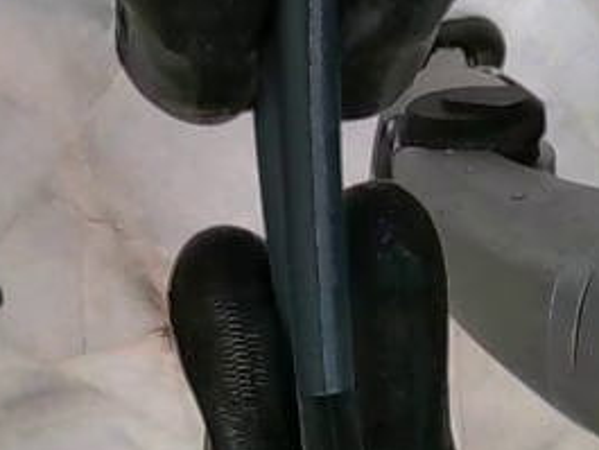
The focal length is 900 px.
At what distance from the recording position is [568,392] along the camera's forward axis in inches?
13.02

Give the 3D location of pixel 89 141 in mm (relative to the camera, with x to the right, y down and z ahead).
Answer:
(-202, -81, 850)

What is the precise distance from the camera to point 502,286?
1.178 ft

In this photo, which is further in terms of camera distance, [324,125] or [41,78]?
[41,78]

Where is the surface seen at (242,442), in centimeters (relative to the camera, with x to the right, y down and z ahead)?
(-0.5, 2.1, 8.7)

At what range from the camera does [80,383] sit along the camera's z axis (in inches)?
39.07

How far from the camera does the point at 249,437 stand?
0.284ft

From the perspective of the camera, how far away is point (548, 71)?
0.86m

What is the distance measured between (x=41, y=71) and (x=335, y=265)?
779mm

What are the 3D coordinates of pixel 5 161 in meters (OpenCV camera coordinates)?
(-0.286, -0.062, 0.851)

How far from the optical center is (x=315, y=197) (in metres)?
0.09

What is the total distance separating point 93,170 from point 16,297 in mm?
173

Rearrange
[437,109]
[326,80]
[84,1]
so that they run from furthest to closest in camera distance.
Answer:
[84,1]
[437,109]
[326,80]

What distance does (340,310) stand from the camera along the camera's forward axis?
0.09 m

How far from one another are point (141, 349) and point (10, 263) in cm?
17.3

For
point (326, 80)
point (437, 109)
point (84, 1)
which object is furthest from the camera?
point (84, 1)

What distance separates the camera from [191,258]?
8.9 cm

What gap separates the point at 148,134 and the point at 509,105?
18.26 inches

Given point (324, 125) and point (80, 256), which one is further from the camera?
point (80, 256)

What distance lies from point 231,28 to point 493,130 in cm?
39.4

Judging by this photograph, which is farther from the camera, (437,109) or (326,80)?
(437,109)

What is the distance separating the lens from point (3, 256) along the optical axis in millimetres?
902

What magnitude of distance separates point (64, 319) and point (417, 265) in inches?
35.67
